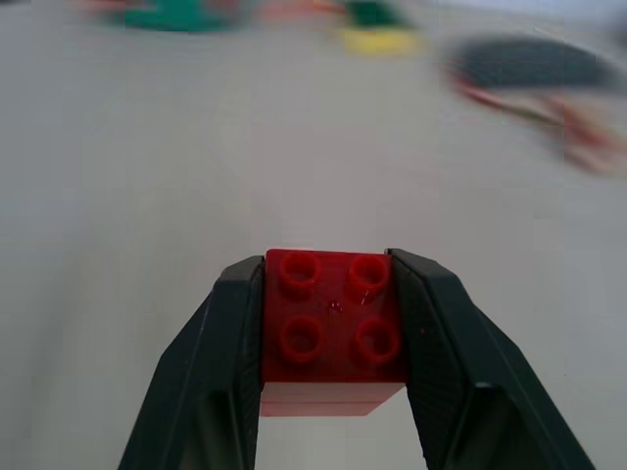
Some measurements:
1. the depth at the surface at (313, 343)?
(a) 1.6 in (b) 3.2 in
(b) 3.2 in
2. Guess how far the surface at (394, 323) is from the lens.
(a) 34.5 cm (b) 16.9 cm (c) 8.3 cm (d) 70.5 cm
(c) 8.3 cm
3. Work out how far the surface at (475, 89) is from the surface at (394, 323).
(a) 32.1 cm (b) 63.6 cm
(a) 32.1 cm
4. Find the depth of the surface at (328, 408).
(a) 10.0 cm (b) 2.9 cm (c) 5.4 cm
(a) 10.0 cm
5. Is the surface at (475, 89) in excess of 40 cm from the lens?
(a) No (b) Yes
(a) No
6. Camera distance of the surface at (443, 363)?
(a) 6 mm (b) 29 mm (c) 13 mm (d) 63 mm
(d) 63 mm
